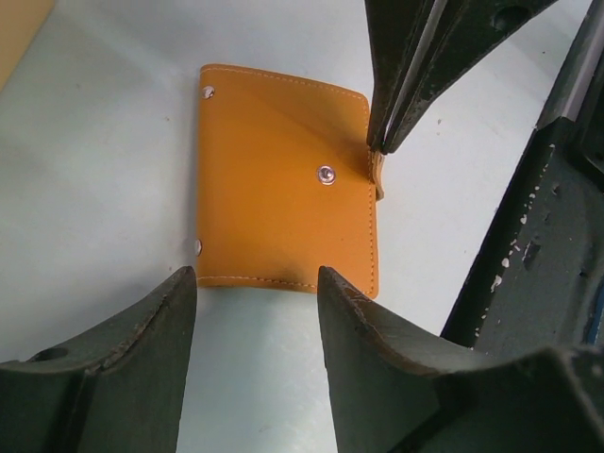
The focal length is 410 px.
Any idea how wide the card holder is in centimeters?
7.6 cm.
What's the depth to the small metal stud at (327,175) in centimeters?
17.4 cm.
